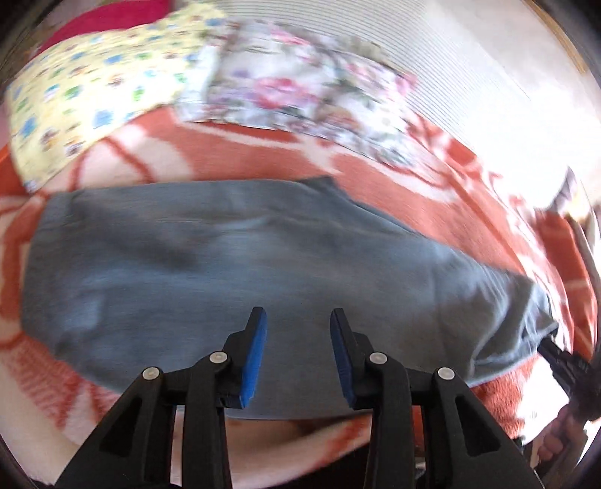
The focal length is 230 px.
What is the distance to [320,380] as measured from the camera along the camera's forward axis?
0.570ft

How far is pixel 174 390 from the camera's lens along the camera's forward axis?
0.062 metres

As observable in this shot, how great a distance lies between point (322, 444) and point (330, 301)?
13.3cm

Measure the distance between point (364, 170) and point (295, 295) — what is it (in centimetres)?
24.3

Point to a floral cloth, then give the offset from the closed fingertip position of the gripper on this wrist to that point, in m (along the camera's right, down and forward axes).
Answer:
[301,87], offset (0.005, -0.323, 0.197)

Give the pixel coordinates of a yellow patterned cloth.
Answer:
[94, 94]

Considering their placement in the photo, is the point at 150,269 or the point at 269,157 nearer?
the point at 150,269

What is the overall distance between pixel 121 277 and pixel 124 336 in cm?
4.9

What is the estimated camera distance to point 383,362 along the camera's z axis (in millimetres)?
72

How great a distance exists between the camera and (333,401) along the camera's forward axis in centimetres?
16.6

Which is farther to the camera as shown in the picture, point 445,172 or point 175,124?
point 445,172

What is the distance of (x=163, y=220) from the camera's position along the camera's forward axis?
190 mm

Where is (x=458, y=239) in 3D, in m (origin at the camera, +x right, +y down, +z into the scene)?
(0.283, -0.026, 0.337)

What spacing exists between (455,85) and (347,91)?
0.329m

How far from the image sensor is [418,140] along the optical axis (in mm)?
496

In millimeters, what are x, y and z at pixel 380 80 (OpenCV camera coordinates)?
(170, -358, 359)

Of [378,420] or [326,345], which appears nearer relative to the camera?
[378,420]

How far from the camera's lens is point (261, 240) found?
20.8 centimetres

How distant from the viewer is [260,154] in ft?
0.991
